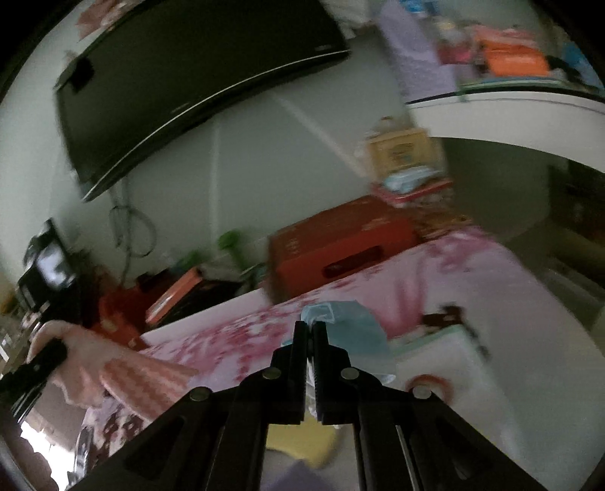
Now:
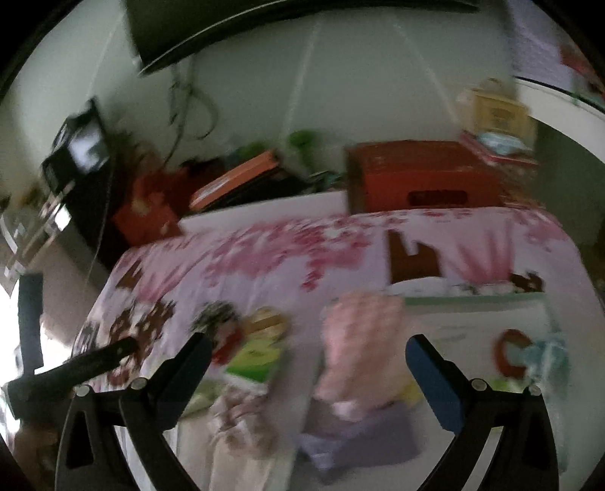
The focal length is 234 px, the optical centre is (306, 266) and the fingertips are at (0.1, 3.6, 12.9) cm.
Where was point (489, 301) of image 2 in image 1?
[391, 357]
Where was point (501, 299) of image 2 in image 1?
[405, 350]
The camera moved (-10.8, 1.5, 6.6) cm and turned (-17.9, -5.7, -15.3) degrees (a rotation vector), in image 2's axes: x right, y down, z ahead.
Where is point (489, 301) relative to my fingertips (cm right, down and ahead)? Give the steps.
Same point in image 1: (391, 357)
Lens distortion: too large to triangulate
Estimated depth ≈ 21.2 cm
Right of the camera ≈ 21.7 cm
Down from the camera ≈ 4.1 cm
From the fingertips = (right, down, depth) − fingertips = (21.7, 4.1, 21.2) − (0.1, 3.6, 12.9) = (21.6, 0.5, 8.3) cm
Would the fingertips close on that exact spot? no
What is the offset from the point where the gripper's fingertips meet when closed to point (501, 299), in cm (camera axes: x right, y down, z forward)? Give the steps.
Same point in image 1: (405, 350)
Lens distortion: too large to triangulate
Estimated depth ≈ 20.6 cm
Right of the camera ≈ 23.5 cm
Down from the camera ≈ 4.0 cm
From the fingertips = (right, down, depth) − fingertips = (23.5, 4.0, 20.6) − (0.1, 3.6, 12.9) = (23.4, 0.4, 7.7) cm
Would the fingertips close on that exact spot? no
